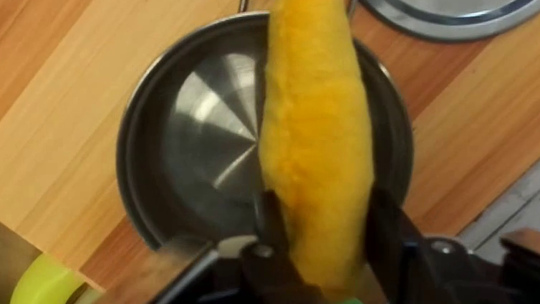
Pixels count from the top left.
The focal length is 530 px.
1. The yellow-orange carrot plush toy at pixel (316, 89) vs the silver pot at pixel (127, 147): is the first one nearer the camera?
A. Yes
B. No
A. Yes
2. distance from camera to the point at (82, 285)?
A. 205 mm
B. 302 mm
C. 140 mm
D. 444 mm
B. 302 mm
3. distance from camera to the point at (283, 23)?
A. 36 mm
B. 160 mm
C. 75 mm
B. 160 mm
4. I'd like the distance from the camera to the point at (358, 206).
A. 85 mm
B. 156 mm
B. 156 mm
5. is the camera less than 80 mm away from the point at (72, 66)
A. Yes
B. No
B. No
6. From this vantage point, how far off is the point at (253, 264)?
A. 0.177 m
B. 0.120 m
B. 0.120 m
